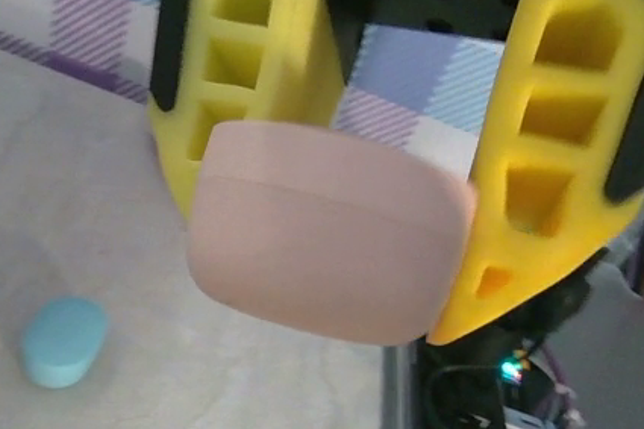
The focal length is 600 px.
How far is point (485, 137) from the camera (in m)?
0.093
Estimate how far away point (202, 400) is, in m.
0.369
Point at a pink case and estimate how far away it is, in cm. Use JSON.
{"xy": [325, 231], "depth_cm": 7.7}
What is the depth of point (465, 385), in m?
0.439
